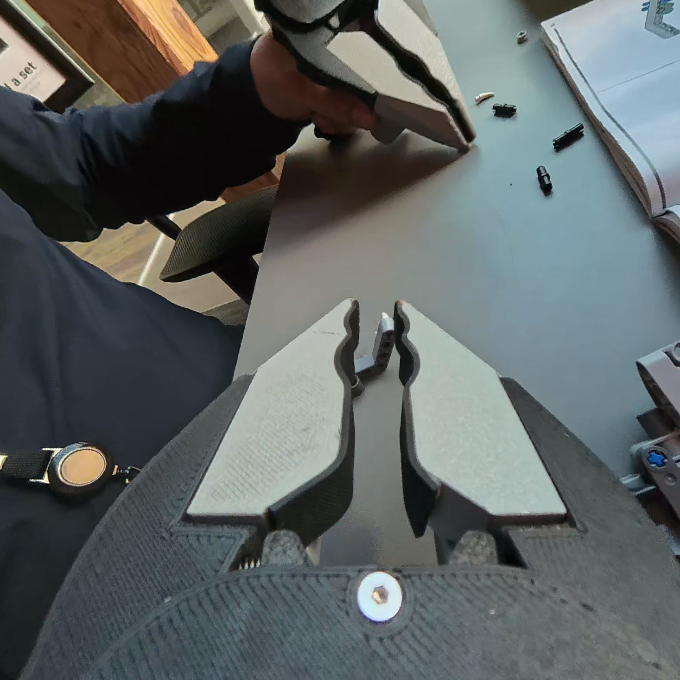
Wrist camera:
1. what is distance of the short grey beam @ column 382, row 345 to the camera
17.8 centimeters
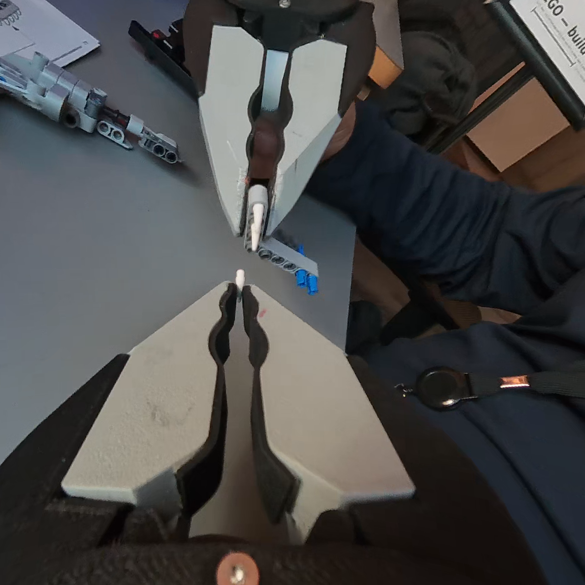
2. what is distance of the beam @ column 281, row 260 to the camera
17.2 centimeters
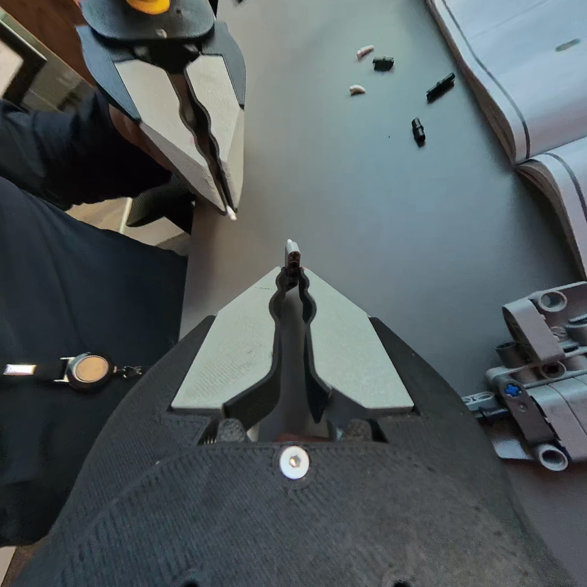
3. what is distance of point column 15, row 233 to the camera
22.5 centimeters
